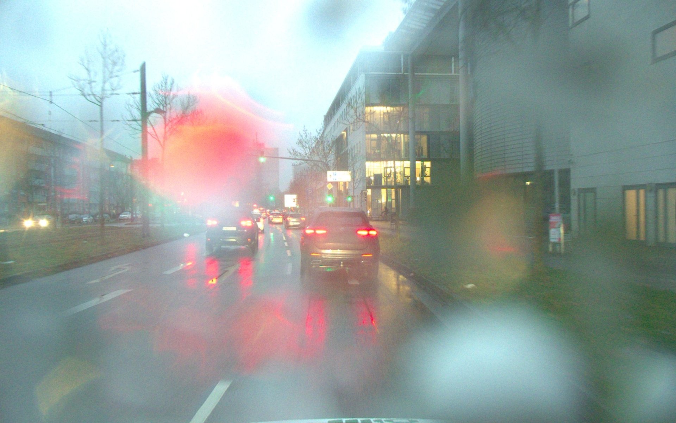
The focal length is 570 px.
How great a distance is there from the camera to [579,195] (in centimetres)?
2588

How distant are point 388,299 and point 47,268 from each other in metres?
8.51

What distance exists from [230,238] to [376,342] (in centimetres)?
994

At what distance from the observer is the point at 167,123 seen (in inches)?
1393

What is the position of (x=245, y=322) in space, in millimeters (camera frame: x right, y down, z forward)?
(-1395, 1542, 8084)

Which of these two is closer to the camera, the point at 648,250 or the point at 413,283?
the point at 413,283

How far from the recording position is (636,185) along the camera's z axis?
21658mm

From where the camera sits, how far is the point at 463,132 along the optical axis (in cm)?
4177

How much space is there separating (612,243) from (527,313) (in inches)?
685

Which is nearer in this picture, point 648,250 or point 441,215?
point 648,250

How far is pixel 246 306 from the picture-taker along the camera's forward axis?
370 inches

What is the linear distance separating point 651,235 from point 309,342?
49.0 ft

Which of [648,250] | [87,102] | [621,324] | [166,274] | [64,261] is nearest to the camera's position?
[621,324]

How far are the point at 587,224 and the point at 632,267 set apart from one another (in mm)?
11827

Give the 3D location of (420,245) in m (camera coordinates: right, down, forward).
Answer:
(3.05, 1.41, 22.46)

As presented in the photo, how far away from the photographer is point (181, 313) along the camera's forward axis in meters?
8.67

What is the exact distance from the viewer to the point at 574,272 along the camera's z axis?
11915 millimetres

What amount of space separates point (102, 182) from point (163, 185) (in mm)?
13075

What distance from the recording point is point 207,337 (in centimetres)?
706

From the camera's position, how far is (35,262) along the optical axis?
15.0 meters

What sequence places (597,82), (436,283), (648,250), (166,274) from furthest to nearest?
(597,82) → (648,250) → (166,274) → (436,283)

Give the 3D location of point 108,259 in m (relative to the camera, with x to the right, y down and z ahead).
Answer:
(-7.44, 1.56, 18.01)

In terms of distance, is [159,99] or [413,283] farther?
[159,99]
